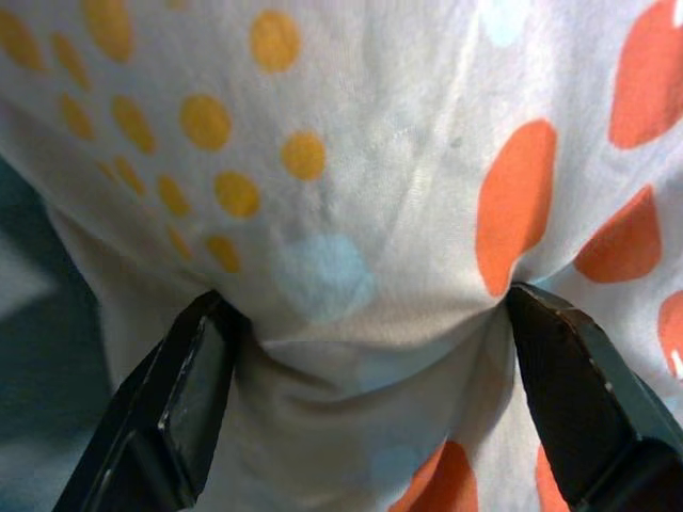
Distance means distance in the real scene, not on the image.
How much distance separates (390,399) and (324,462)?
0.064ft

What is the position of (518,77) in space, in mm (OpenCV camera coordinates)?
(26, -27, 66)

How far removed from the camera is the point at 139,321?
100 millimetres

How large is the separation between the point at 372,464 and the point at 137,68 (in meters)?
0.086

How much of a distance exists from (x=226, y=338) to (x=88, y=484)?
3.1cm

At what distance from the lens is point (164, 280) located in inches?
3.64

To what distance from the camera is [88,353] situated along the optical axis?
10.5cm

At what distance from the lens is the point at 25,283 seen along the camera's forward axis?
0.096 m

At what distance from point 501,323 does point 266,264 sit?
0.056 metres

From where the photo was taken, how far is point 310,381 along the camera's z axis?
0.275 ft

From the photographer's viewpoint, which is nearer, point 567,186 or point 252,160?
point 252,160

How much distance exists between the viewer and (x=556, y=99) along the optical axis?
0.232 ft

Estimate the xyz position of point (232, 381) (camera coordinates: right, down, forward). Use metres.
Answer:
(-0.024, 0.027, 0.093)

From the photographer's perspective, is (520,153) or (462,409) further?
(462,409)

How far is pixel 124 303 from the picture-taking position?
0.098 metres

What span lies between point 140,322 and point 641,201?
0.116 m

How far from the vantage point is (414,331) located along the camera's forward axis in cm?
7.9

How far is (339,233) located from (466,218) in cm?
2.3

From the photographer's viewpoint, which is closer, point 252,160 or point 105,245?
point 252,160

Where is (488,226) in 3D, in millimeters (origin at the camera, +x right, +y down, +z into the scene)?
(26, -5, 77)

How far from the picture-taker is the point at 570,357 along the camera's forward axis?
0.255 feet
